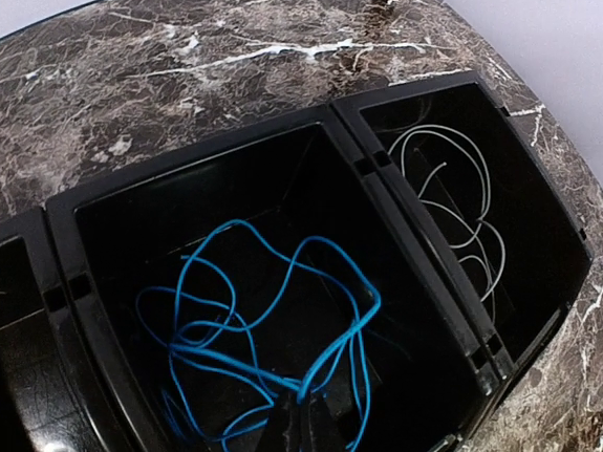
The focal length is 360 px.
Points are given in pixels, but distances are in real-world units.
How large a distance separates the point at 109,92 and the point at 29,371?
18.3 cm

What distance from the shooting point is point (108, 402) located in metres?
0.085

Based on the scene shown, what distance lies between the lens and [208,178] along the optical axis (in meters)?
0.136

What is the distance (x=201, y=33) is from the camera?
0.255 meters

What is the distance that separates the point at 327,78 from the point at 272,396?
0.229 m

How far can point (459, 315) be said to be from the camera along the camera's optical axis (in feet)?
0.414

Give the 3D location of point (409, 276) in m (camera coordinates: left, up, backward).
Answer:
(-0.041, -0.019, -0.133)

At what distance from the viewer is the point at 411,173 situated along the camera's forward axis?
245 mm

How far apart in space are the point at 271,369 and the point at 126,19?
0.941 feet

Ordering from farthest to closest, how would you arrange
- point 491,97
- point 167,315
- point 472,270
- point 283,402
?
point 472,270 → point 491,97 → point 167,315 → point 283,402

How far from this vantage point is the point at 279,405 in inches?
3.35

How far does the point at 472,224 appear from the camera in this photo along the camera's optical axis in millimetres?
238

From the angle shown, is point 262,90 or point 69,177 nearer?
point 69,177

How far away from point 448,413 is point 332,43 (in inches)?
11.42

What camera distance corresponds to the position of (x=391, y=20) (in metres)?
0.335

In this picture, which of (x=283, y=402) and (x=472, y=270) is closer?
(x=283, y=402)

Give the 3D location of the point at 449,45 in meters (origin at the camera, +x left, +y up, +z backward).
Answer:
(-0.168, 0.202, -0.348)

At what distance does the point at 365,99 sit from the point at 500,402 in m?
0.175

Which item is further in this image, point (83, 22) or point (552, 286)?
point (83, 22)

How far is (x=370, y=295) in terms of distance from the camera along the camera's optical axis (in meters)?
0.161

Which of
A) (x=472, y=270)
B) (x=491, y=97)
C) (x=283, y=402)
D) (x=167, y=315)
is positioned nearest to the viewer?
(x=283, y=402)

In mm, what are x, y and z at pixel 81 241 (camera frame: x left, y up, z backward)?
(70, -5, -100)

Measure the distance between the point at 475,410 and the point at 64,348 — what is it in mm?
152
